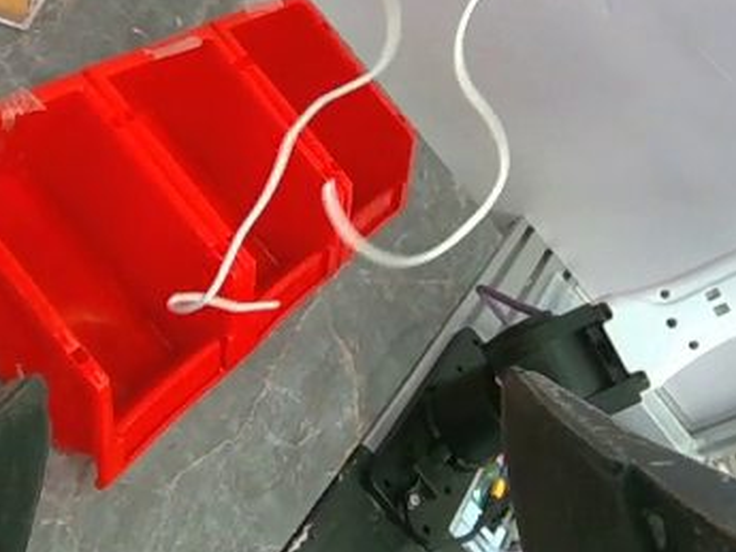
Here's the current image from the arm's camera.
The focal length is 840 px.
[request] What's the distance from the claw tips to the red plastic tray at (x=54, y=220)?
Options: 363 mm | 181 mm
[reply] 363 mm
